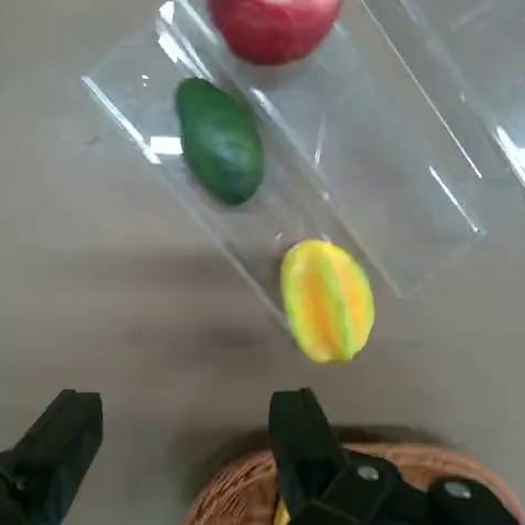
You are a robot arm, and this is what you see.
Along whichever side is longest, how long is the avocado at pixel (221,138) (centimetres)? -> 9.0 centimeters
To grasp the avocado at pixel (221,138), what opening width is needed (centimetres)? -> 5.5 centimeters
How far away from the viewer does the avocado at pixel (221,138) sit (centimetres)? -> 29.5 centimeters
